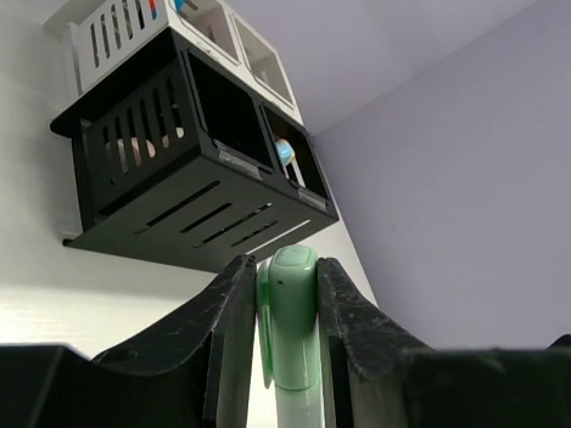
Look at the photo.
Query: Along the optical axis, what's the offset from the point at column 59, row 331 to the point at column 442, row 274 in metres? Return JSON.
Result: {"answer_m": 0.526}
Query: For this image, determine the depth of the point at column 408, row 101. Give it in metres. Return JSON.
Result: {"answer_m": 0.906}
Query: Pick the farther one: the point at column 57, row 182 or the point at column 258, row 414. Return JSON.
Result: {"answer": "point at column 258, row 414"}
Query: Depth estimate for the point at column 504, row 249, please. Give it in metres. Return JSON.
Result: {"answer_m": 0.773}
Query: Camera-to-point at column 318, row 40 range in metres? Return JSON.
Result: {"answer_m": 0.742}
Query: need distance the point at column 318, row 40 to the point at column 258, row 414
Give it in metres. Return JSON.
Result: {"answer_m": 0.559}
